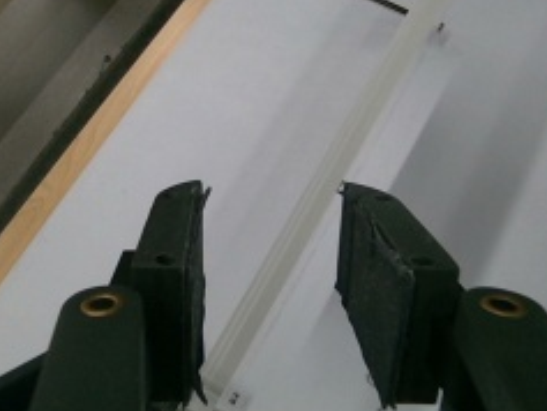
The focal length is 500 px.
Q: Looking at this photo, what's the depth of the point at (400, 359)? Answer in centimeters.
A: 8.2
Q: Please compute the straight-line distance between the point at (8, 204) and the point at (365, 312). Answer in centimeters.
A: 145.6
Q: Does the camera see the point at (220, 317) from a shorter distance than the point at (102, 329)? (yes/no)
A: no
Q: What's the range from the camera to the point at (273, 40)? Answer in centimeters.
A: 45.0
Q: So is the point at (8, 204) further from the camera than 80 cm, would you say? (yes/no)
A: yes
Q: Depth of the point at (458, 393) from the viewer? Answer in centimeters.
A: 7.4
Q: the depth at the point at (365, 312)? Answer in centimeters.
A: 9.6
